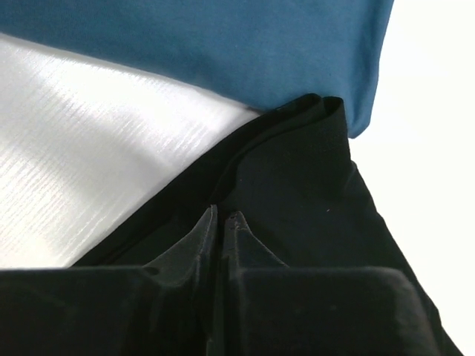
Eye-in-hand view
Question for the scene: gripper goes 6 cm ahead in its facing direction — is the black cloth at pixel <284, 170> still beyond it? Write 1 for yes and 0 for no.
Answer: 0
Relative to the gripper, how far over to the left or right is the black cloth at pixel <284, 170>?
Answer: For the black cloth at pixel <284, 170>: 3.6 cm to the right.
